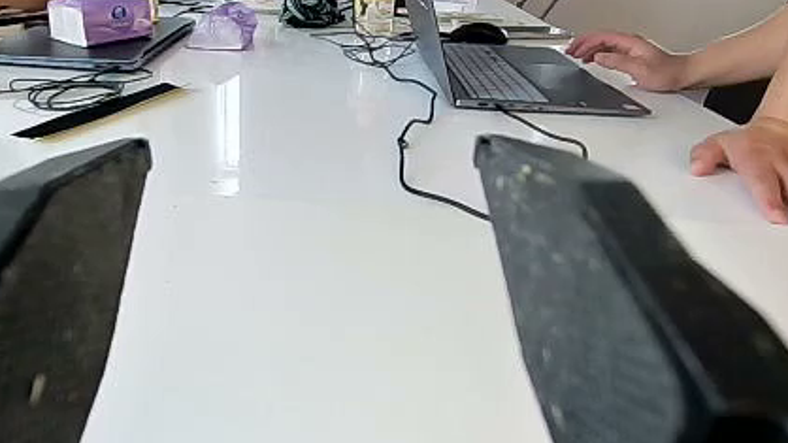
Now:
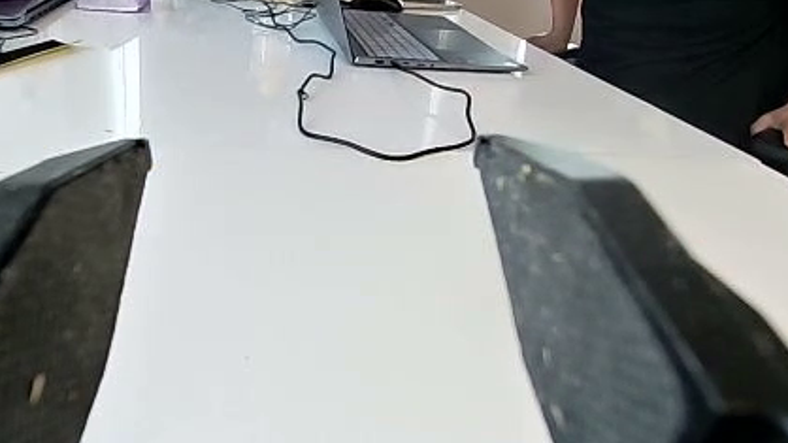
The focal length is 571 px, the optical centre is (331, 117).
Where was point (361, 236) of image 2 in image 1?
[463, 315]
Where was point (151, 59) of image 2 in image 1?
[251, 97]
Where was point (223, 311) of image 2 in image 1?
[322, 398]
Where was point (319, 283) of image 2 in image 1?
[420, 371]
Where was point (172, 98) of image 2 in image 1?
[274, 146]
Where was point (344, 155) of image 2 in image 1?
[441, 209]
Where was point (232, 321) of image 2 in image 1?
[331, 410]
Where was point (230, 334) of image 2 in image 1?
[329, 426]
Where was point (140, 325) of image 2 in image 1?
[242, 408]
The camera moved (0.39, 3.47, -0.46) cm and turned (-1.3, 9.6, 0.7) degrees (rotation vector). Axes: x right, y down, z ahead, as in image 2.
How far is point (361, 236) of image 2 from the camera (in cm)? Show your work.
Same point in image 1: (463, 315)
Lens distortion: small
Without the rotation = (463, 315) rotated by (1.3, -9.6, -0.7) degrees = (367, 295)
Disparity in y = 295 - 236 = 59 px
Pixels from centre = 295 - 117 = 178 px
Depth = (focal length * move down - pixels from centre * move ahead) / disparity = (571 * 3.47 - 178 * (-0.46)) / 59 = (1981.37 - (-81.88)) / 59 = 2063.25 / 59 = 35.0 cm
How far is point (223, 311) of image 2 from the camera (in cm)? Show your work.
Same point in image 1: (322, 398)
Lens distortion: small
Without the rotation = (322, 398) rotated by (1.3, -9.6, -0.7) degrees = (229, 387)
Disparity in y = 387 - 311 = 76 px
Pixels from centre = 387 - 117 = 270 px
Depth = (focal length * move down - pixels from centre * move ahead) / disparity = (571 * 3.47 - 270 * (-0.46)) / 76 = (1981.37 - (-124.2)) / 76 = 2105.57 / 76 = 27.7 cm
